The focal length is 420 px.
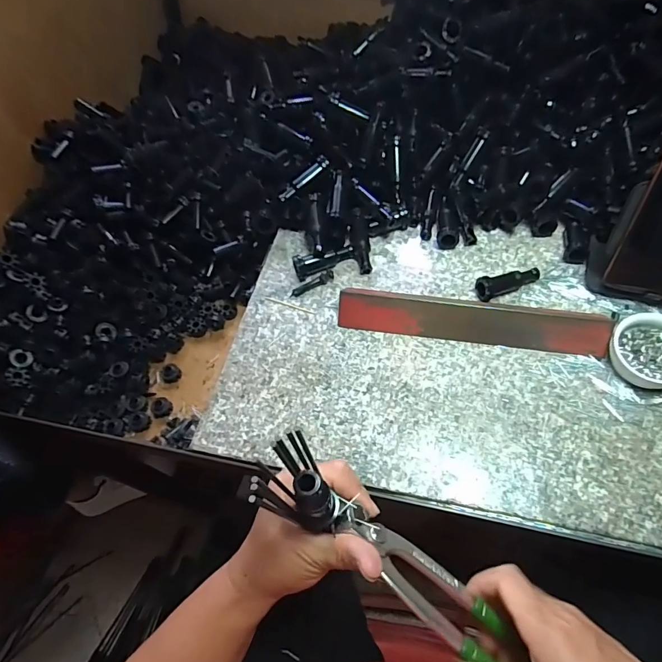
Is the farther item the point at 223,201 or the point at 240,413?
the point at 223,201

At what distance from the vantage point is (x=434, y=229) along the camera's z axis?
50.0cm

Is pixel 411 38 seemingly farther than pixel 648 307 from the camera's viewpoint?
Yes

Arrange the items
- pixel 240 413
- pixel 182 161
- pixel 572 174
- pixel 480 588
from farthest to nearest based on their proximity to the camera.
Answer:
1. pixel 182 161
2. pixel 572 174
3. pixel 240 413
4. pixel 480 588

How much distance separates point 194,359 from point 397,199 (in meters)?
0.289

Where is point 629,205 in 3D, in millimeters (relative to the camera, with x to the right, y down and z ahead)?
(271, -110, 378)

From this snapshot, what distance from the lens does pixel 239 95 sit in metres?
0.593

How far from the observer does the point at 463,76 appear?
506mm

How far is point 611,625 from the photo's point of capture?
62.3 cm

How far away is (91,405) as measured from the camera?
1.463ft

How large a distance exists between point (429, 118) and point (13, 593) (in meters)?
1.365

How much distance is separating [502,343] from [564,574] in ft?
1.983

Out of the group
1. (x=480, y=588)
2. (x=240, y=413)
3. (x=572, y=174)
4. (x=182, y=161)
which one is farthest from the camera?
(x=182, y=161)

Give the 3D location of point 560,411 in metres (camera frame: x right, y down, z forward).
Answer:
(0.211, 0.074, 0.361)

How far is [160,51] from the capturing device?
71.2 cm

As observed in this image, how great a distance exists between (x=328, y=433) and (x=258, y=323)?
146 mm

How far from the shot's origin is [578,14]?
478 millimetres

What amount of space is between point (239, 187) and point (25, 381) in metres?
0.296

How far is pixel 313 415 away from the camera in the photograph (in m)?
0.390

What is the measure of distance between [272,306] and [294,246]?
0.282 feet

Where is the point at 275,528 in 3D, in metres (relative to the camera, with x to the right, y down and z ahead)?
(-0.034, 0.124, 0.252)

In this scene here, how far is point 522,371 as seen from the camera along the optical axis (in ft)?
1.277

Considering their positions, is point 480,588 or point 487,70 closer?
point 480,588
